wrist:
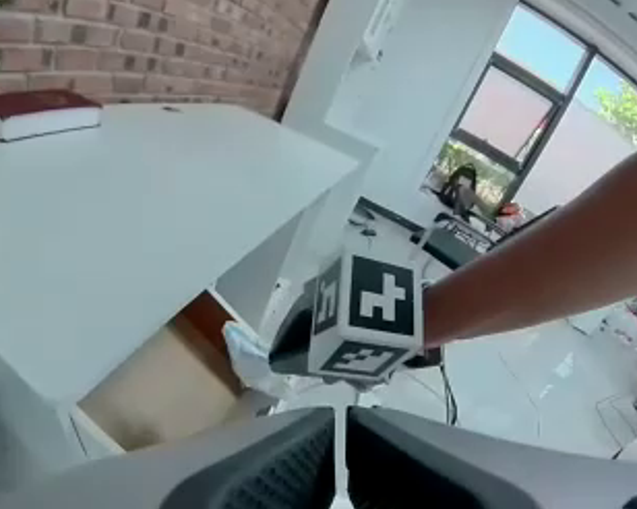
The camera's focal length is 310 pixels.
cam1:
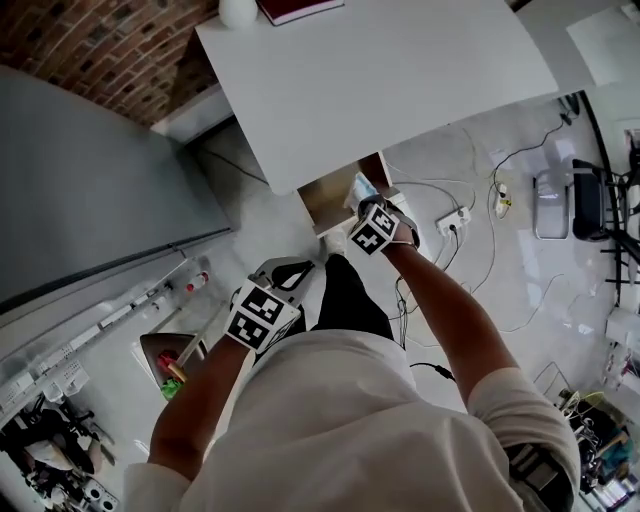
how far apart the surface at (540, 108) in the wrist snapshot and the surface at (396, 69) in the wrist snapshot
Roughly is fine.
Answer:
5 ft
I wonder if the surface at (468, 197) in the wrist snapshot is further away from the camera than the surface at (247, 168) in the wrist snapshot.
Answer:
Yes
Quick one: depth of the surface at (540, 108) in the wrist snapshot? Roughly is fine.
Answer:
8 ft
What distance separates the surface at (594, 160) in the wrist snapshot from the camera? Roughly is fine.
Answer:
8 ft
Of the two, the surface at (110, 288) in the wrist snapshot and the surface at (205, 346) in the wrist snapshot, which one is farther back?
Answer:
The surface at (205, 346) in the wrist snapshot
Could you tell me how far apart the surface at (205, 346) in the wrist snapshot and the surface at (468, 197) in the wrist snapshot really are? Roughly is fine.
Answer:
9 ft
